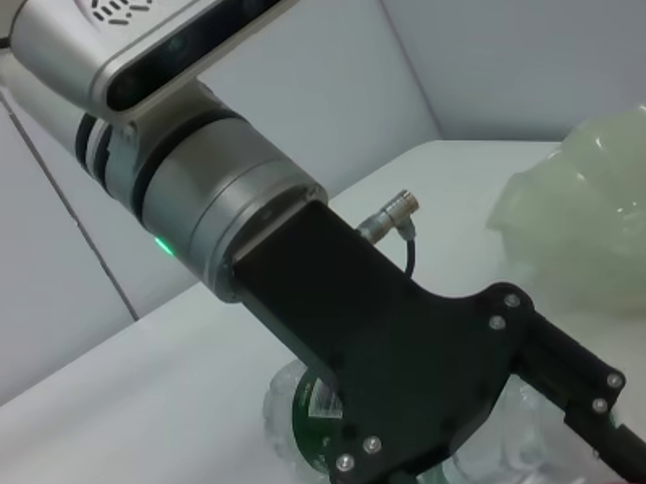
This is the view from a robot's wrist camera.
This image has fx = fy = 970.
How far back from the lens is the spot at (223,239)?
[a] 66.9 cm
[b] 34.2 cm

[b]

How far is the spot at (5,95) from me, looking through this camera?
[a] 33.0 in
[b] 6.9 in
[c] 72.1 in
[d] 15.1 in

[a]

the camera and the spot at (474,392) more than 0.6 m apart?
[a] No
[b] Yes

[a]

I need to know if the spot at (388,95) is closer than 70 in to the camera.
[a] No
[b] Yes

[b]

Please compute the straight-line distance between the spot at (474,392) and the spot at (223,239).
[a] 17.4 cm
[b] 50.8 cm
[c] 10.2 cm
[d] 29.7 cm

[c]

